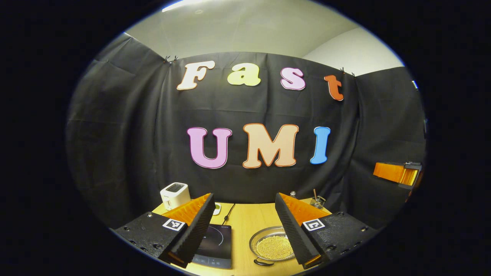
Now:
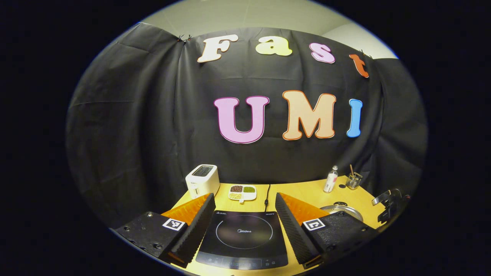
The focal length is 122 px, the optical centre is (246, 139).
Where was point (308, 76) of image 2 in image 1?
[272, 107]
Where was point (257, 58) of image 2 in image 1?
[227, 89]
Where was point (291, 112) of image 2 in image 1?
[250, 143]
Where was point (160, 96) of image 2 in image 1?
[144, 119]
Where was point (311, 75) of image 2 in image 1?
[275, 106]
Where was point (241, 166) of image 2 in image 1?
[208, 186]
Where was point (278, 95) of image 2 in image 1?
[240, 127]
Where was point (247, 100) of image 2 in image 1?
[214, 132]
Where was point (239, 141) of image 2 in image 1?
[207, 166]
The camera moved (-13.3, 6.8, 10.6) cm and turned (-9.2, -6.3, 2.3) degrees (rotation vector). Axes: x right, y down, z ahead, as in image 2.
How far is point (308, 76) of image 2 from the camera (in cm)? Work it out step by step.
Match in image 1: (272, 107)
Lens distortion: too large to triangulate
Estimated depth ≈ 55.6 cm
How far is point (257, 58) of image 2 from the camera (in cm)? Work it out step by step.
Match in image 1: (227, 89)
Lens distortion: too large to triangulate
Estimated depth ≈ 58.5 cm
